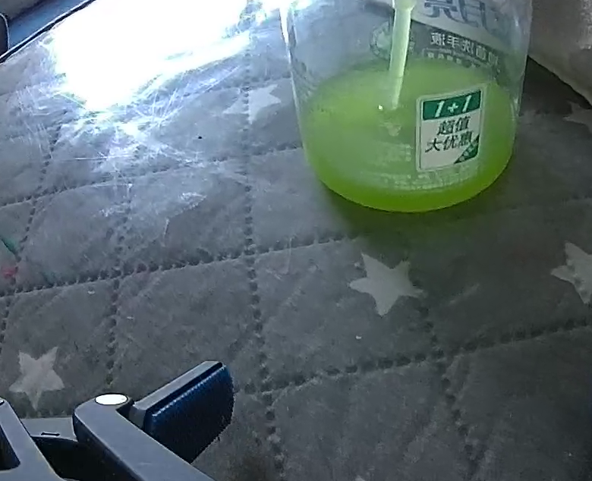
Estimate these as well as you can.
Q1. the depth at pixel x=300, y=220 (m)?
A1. Looks like 0.203 metres.

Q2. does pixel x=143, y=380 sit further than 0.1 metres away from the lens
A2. Yes.

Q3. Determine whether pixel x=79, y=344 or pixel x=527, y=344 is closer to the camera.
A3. Pixel x=527, y=344 is the nearer one.

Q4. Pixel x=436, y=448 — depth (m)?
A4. 0.142 metres or so.

